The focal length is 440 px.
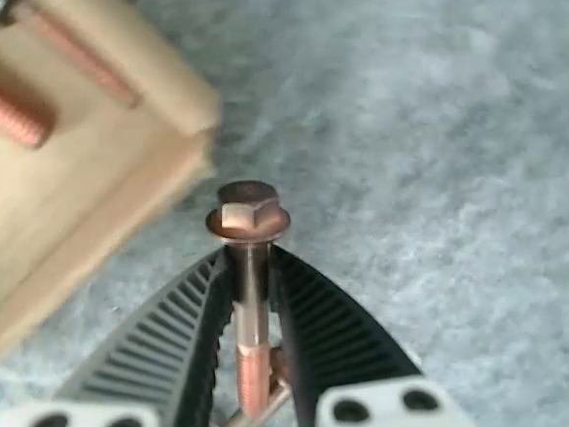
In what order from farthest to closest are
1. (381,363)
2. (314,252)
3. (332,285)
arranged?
1. (314,252)
2. (332,285)
3. (381,363)

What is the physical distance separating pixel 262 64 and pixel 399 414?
0.08 metres

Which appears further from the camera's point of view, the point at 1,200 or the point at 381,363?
the point at 1,200

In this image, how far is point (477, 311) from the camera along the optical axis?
138 mm

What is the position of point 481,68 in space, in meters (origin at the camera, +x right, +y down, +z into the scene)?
(0.049, -0.036, 0.110)

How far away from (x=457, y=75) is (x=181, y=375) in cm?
9.5

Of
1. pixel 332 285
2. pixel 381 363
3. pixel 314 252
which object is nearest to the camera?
pixel 381 363

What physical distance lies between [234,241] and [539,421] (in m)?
0.13

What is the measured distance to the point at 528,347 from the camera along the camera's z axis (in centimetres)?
14.4

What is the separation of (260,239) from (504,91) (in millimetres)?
72

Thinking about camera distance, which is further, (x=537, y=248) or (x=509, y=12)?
(x=537, y=248)

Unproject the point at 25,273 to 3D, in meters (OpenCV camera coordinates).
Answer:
(-0.078, 0.018, 0.132)

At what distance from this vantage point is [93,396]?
0.256 ft

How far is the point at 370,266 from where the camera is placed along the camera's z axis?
0.13m

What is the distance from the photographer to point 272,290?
11.7 centimetres

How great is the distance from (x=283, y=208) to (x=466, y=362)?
81 mm

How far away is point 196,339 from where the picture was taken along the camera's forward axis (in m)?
0.09

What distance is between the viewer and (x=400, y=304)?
13.6 cm

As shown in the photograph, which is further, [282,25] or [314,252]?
[314,252]

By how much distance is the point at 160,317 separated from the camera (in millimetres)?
97

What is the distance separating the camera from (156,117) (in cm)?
11.4

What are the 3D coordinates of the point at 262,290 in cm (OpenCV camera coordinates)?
(-0.6, 2.1, 12.1)
